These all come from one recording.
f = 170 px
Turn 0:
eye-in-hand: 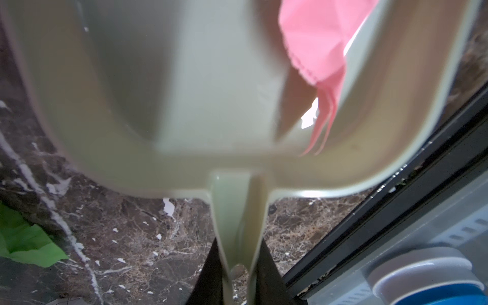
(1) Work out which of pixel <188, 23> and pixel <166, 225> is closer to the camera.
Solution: pixel <188, 23>
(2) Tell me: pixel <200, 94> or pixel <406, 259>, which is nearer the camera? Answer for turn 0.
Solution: pixel <200, 94>
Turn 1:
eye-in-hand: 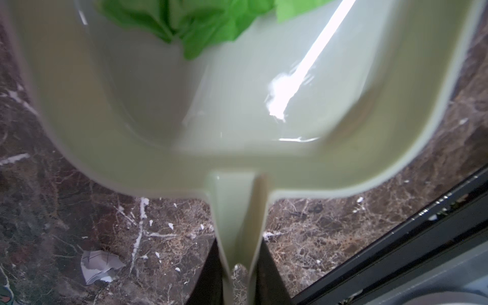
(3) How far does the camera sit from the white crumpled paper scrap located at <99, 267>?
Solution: about 20 cm
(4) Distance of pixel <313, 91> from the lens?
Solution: about 7 cm
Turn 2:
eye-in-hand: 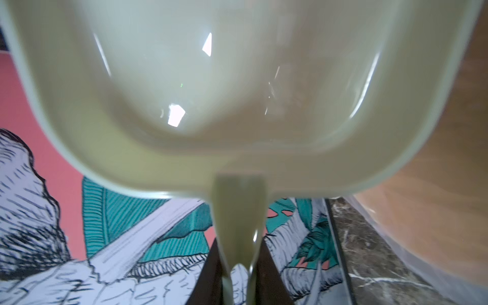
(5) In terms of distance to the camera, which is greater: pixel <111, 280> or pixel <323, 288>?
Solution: pixel <323, 288>
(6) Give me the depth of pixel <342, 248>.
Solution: about 42 cm
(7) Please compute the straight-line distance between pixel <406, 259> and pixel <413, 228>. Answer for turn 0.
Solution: about 3 cm
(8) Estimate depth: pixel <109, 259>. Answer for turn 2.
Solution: about 29 cm
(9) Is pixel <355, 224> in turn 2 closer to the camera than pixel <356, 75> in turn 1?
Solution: no
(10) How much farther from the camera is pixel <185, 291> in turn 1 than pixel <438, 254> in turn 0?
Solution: 8 cm
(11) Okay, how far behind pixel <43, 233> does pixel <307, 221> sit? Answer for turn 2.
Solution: about 20 cm
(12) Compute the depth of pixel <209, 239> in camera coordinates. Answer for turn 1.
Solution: about 18 cm
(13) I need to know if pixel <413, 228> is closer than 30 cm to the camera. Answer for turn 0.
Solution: yes
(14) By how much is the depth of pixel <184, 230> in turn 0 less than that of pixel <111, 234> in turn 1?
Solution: 7 cm
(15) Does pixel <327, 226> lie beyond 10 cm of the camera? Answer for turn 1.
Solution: yes
